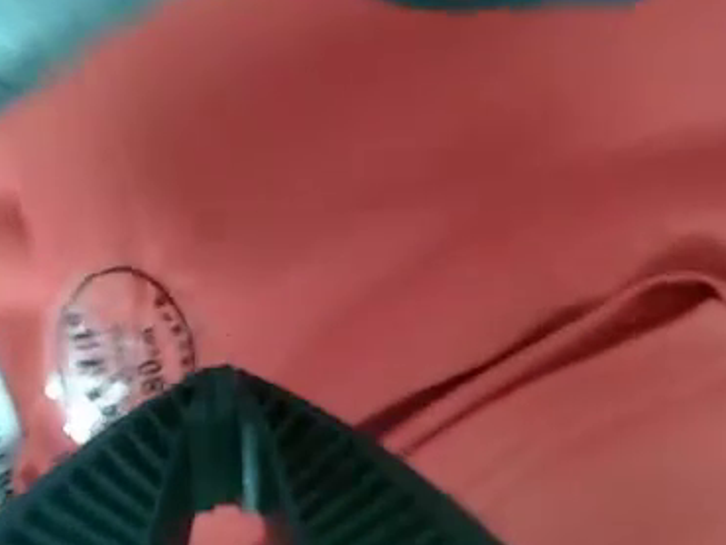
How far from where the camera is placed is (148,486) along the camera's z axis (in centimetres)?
10.2

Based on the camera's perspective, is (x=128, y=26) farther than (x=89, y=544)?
Yes

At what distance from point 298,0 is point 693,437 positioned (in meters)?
0.10

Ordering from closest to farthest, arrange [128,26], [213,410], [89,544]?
[89,544] → [213,410] → [128,26]

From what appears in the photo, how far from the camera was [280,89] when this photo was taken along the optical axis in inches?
5.33

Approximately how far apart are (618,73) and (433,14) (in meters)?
0.03

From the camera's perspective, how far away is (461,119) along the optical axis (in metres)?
0.14

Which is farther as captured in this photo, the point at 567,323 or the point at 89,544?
the point at 567,323

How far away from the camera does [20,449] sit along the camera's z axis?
0.14 metres

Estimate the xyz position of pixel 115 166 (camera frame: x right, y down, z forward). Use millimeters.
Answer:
(-40, -17, 139)

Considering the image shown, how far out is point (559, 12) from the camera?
14.6 centimetres

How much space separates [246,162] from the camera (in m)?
0.14

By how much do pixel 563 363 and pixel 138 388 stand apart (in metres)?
0.07

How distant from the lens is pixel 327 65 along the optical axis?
0.14 m

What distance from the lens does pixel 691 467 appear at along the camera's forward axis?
15.7 cm

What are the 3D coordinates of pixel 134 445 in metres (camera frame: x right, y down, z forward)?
(-0.029, 0.022, 0.110)

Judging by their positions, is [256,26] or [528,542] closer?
[256,26]

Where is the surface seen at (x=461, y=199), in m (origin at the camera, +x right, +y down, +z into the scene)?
(0.015, -0.012, 0.142)

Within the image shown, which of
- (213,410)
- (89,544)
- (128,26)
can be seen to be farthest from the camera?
(128,26)

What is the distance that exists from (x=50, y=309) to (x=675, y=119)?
0.11 meters

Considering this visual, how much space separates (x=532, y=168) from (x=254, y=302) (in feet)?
0.16

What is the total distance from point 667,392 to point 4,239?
0.367ft

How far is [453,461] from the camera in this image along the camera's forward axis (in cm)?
15.1
